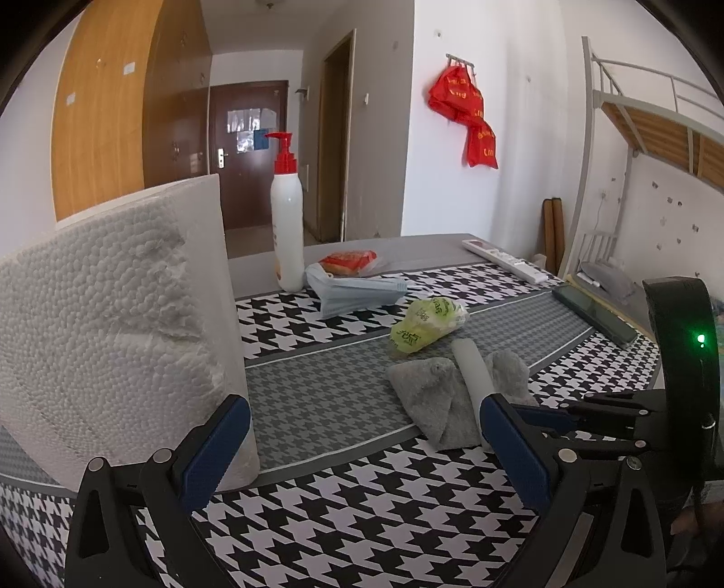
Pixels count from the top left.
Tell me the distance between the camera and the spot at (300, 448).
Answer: The camera is 0.5 feet from the spot at (300, 448).
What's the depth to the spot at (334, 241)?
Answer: It's roughly 9.4 feet from the lens.
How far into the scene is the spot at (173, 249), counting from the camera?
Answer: Roughly 0.2 feet from the viewpoint.
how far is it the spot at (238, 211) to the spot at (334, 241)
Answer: I get 5.1 feet.
